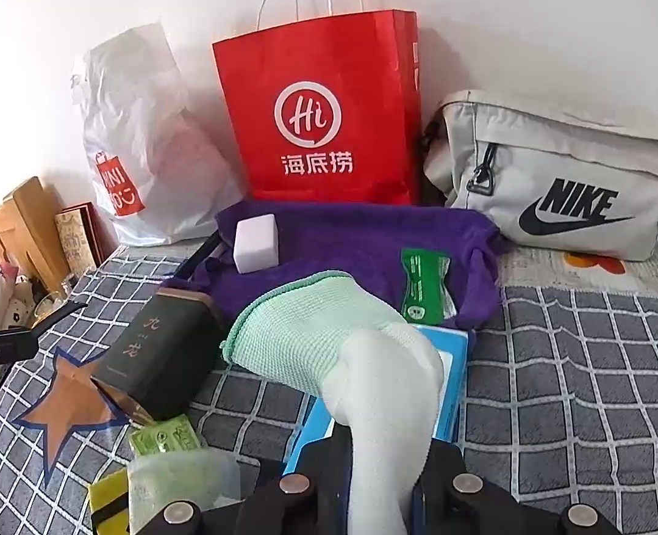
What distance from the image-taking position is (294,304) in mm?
134

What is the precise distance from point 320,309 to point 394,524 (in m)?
0.078

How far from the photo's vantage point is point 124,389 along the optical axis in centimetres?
25.6

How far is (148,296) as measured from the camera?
1.490 feet

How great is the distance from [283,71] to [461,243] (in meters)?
0.291

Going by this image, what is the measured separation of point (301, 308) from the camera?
0.132 metres

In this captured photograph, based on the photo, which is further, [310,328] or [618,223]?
[618,223]

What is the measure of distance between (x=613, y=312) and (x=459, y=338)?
20.8 cm

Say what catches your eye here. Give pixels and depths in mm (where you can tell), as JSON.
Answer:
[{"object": "white-green glove", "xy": [366, 377], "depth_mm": 93}, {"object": "blue pack", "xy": [448, 351]}]

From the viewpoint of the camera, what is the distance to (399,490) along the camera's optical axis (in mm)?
72

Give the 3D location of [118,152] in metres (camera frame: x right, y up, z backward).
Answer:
(-0.281, 0.157, -0.427)

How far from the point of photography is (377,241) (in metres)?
0.449

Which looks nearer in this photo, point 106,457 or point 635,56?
point 106,457

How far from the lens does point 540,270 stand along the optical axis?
373mm

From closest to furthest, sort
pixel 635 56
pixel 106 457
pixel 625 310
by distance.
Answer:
1. pixel 106 457
2. pixel 625 310
3. pixel 635 56

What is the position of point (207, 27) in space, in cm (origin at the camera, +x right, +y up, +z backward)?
(-20.5, 38.4, -49.0)

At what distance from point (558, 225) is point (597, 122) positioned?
0.447 ft

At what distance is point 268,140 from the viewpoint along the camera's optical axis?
18.31 inches
